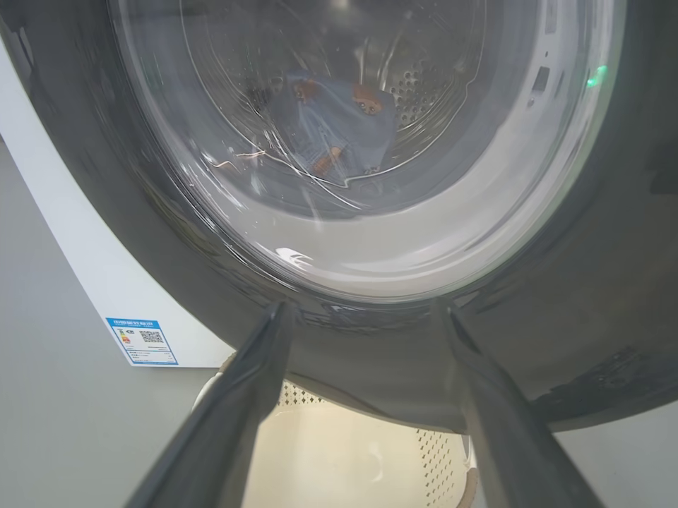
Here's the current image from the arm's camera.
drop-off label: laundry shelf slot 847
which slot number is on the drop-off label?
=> 847
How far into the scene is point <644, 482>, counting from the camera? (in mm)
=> about 431 mm
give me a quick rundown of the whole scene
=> The camera looks at the round door of a front-loading machine, with a blue cloth with orange-brown patches visible in the drum. A cream basket with small holes sits below, and two dark gripper fingers reach in from the bottom edge. The machine's white body has a blue and white sticker with a QR code near its lower corner.
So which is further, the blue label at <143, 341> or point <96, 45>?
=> the blue label at <143, 341>
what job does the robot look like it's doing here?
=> Laundry, at a washing machine
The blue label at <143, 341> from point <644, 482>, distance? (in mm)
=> about 720 mm
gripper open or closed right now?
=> Open
